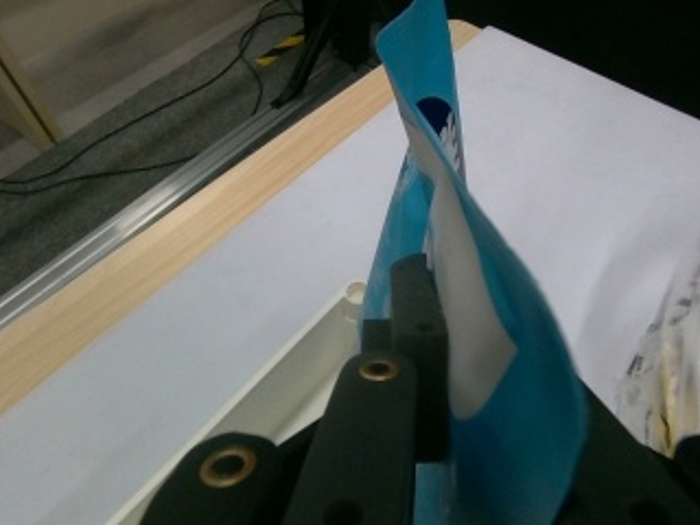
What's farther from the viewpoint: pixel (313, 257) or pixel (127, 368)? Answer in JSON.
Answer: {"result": "pixel (313, 257)"}
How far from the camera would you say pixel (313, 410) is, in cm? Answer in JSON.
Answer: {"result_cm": 35.2}
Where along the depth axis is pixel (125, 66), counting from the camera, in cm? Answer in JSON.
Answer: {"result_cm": 165.3}
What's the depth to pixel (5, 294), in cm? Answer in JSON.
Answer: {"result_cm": 113.5}
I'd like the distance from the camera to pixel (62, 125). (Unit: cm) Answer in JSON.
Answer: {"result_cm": 148.9}
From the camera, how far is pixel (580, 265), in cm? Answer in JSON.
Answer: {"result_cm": 43.0}
